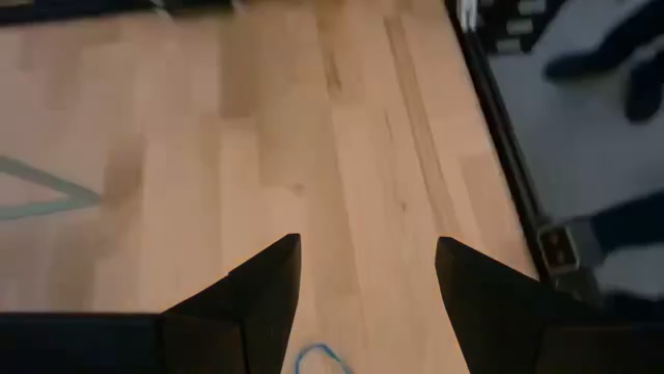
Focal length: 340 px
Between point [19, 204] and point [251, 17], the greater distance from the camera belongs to point [251, 17].
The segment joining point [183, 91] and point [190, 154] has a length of 8.8 cm.
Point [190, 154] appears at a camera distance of 39.4 cm.
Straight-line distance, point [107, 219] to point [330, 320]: 27.0 cm.
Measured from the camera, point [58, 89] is 42.5 cm away.
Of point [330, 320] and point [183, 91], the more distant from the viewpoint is point [183, 91].
